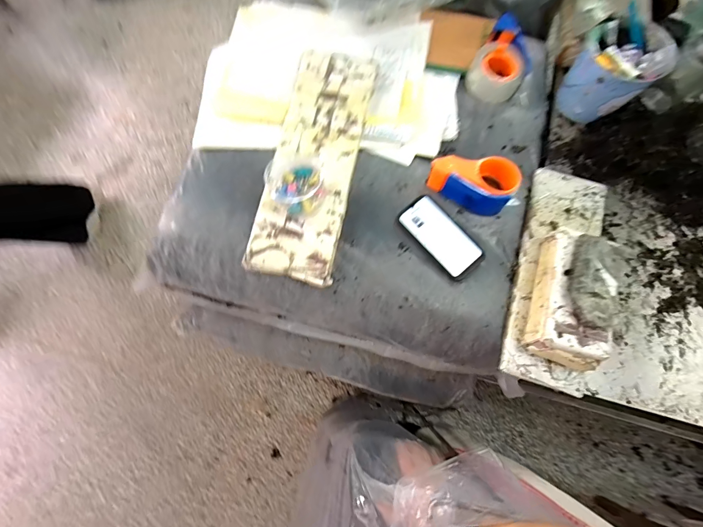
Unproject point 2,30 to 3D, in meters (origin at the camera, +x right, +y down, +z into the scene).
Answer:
(-1.667, -1.117, 1.653)

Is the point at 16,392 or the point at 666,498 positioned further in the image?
the point at 16,392

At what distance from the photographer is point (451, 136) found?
0.684 metres

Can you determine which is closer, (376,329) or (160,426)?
(376,329)

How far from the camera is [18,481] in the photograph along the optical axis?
44.66 inches

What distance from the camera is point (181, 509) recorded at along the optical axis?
3.653 feet

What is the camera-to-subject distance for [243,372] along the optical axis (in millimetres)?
1225

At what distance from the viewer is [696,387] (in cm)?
55.7

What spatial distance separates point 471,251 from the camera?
0.607 metres

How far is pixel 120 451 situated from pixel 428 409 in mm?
1038

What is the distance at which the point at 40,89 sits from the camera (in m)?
1.573

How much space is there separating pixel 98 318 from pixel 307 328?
1037mm

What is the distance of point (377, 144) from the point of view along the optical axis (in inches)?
26.63

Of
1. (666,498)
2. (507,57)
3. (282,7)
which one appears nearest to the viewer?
(507,57)

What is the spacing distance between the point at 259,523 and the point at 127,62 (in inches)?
78.60

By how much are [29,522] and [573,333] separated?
1.629 m

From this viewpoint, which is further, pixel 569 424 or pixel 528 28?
pixel 569 424

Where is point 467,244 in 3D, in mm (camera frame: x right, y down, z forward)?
(213, -36, 612)

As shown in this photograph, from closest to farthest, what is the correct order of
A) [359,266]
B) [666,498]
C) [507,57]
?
[359,266]
[507,57]
[666,498]

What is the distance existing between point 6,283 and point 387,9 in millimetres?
1644

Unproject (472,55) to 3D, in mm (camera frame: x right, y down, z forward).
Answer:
(264, -453, 722)

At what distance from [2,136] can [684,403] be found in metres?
2.392

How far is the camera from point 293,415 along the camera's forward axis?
1190 mm
